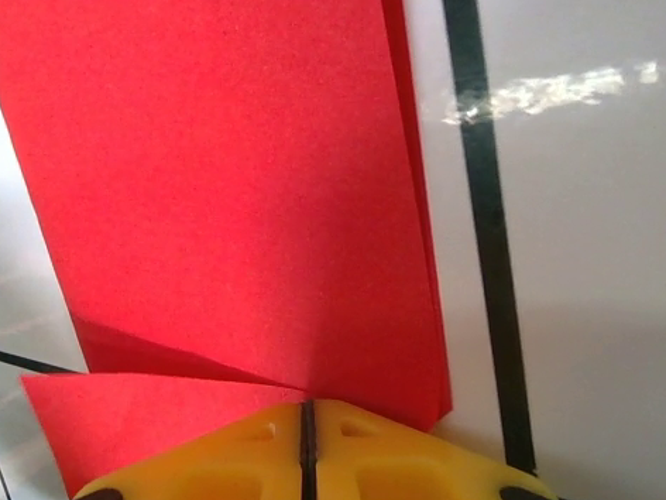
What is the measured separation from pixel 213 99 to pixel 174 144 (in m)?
0.013

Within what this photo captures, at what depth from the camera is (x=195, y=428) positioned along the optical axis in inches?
4.63

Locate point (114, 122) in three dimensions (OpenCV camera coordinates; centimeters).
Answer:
(-4.0, -2.4, 10.0)

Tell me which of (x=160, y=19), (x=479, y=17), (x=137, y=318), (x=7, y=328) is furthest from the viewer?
(x=7, y=328)

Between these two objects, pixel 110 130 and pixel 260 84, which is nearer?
pixel 260 84

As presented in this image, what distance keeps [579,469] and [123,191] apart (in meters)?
0.088

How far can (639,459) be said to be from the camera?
0.224 feet

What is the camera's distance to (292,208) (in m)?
0.083

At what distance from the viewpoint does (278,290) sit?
9.0cm

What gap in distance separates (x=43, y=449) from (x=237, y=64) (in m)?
0.154

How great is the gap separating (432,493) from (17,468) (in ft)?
0.596

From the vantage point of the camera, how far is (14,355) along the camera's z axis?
0.537 feet

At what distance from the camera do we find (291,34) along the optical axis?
2.89 inches

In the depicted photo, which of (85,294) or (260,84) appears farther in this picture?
(85,294)

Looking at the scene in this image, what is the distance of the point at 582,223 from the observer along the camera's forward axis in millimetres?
63

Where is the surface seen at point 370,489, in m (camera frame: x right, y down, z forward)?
(0.005, 0.031, 0.073)

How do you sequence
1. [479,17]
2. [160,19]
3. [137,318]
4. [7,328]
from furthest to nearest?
[7,328] > [137,318] > [160,19] > [479,17]

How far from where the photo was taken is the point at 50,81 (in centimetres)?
10.7

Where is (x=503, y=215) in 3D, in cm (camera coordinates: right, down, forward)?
(2.0, -0.4, 6.7)

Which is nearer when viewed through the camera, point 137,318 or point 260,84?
point 260,84

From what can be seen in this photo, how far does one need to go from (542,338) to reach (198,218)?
57 millimetres

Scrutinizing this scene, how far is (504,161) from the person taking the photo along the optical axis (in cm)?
6.5

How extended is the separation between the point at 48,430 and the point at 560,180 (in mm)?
158
